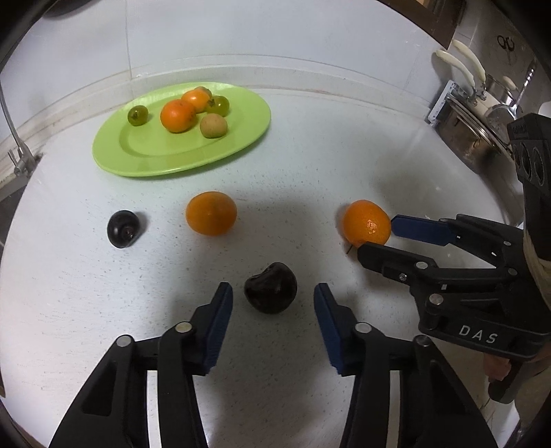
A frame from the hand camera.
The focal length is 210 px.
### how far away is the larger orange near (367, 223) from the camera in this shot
13.9 cm

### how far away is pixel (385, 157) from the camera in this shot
25.4 cm

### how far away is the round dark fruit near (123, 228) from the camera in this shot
12.1 cm

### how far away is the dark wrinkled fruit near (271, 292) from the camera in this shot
11.3 cm

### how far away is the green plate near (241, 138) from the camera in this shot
19.2 cm

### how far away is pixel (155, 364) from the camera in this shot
6.1 cm

